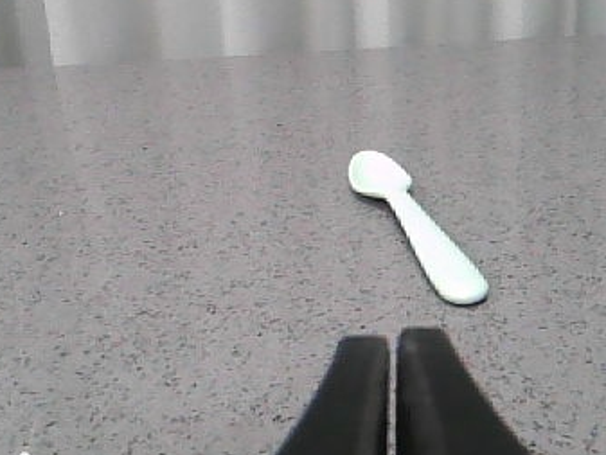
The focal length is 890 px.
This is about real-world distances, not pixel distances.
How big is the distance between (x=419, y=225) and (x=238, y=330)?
0.345ft

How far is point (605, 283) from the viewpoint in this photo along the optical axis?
37.5cm

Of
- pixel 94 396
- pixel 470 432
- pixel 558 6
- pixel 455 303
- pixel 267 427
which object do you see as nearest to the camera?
pixel 470 432

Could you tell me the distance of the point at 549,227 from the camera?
1.407ft

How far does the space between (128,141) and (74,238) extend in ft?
0.466

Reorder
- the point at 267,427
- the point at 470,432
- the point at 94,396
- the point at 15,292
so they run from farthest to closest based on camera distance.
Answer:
the point at 15,292
the point at 94,396
the point at 267,427
the point at 470,432

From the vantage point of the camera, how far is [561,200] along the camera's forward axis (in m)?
0.454

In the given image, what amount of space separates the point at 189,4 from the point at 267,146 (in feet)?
0.940

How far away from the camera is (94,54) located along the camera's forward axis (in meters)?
0.792

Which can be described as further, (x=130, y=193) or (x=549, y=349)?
(x=130, y=193)

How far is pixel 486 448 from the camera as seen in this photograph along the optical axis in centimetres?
8.8

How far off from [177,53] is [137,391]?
53.1cm

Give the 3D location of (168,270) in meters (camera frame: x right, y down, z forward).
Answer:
(-0.061, 0.019, 0.416)

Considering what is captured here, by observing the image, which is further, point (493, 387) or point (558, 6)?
point (558, 6)

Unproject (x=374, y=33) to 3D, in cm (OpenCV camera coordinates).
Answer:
(6.4, -17.3, 78.3)

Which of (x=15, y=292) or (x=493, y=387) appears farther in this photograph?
(x=15, y=292)

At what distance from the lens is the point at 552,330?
1.135 ft

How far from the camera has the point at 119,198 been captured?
498 mm

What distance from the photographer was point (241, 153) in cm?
54.9

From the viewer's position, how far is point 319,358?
0.342 m

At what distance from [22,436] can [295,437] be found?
24.8cm

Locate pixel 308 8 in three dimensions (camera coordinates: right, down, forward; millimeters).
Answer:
(4, -199, 803)

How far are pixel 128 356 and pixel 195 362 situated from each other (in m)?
0.027
